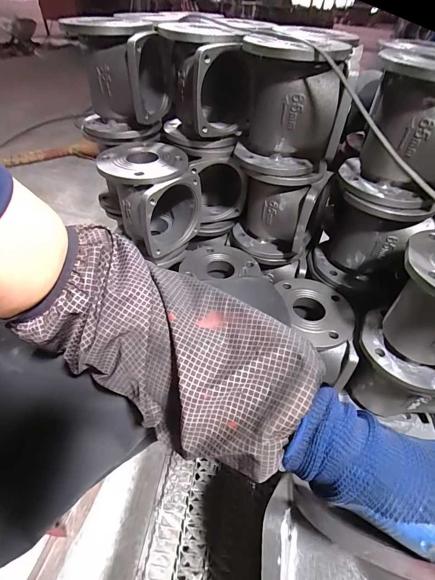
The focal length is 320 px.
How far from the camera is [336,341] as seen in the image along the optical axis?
598 millimetres

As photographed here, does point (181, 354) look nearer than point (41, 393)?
Yes

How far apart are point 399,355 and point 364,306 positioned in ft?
0.404

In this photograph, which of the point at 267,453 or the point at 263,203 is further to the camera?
the point at 263,203

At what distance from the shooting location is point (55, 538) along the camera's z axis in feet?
1.620

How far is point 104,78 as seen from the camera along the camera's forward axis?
2.046 feet

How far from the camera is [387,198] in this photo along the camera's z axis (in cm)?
54.0

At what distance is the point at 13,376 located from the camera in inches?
10.76

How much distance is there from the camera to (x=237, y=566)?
438 millimetres

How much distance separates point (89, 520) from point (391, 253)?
0.719 m

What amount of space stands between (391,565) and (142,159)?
65.7cm

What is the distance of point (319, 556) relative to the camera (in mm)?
231

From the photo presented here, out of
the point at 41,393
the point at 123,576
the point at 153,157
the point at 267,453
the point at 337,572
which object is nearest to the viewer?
the point at 267,453

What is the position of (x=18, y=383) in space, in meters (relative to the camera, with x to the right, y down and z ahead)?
(-0.169, 0.080, 0.273)

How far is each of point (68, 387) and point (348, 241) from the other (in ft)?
1.855

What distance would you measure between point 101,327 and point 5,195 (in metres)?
0.093

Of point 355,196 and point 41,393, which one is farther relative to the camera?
point 355,196

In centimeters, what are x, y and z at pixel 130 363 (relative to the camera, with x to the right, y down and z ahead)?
(-5.9, 4.9, 21.6)

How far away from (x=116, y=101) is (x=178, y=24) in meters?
0.186

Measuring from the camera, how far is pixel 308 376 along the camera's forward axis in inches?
7.09

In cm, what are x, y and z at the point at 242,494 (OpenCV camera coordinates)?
(3.9, 32.2, 50.6)

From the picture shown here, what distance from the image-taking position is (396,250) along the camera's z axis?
1.989 feet

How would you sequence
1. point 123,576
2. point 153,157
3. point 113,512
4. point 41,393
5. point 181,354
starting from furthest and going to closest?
1. point 153,157
2. point 113,512
3. point 123,576
4. point 41,393
5. point 181,354
